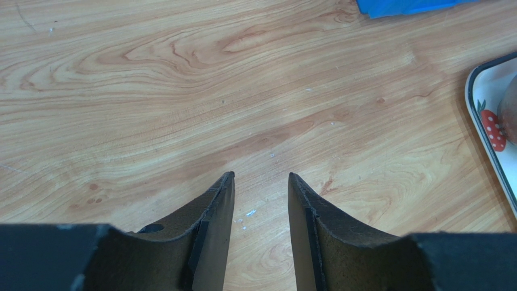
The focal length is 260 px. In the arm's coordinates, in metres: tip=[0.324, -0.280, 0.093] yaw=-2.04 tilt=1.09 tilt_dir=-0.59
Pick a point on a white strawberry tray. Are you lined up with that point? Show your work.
White strawberry tray: at (490, 77)
Going straight down, the gripper lands at: (240, 188)
Error right in the picture ≈ 0.289 m
Error up in the picture ≈ 0.134 m
Picture right, in the arm's axes = (cos(yaw), sin(yaw)) = (cos(-2.04), sin(-2.04)) = (-0.452, -0.892)
Picture up, in the arm's axes = (-sin(yaw), cos(yaw)) = (0.892, -0.452)
Move = error right * picture right + error up * picture up = 0.289 * (-0.452, -0.892) + 0.134 * (0.892, -0.452) = (-0.011, -0.318) m
Target = tip + move = (0.324, -0.280) + (-0.011, -0.318) = (0.313, -0.598) m
Length of the move = sqrt((-0.011)^2 + (-0.318)^2) = 0.318 m
Lined up (within 0.02 m)? 0.318 >= 0.02, so no
